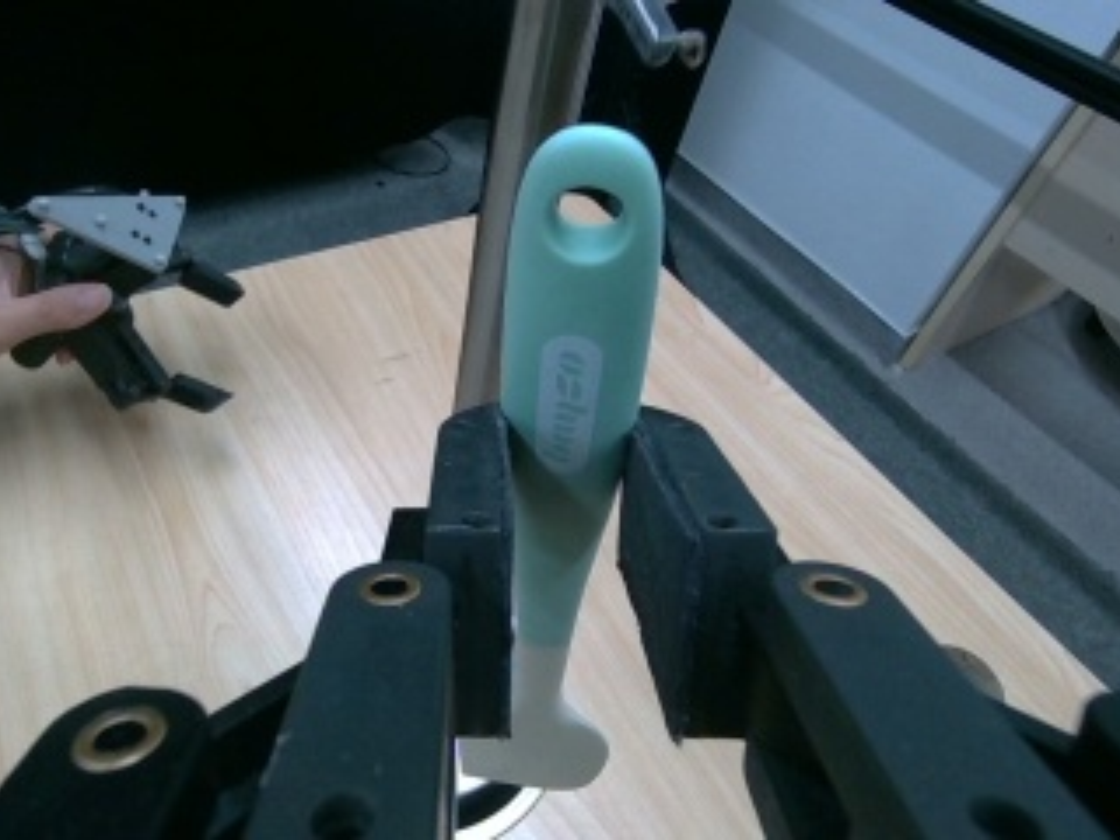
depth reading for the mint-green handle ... 8.5 cm
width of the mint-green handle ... 1.7 cm
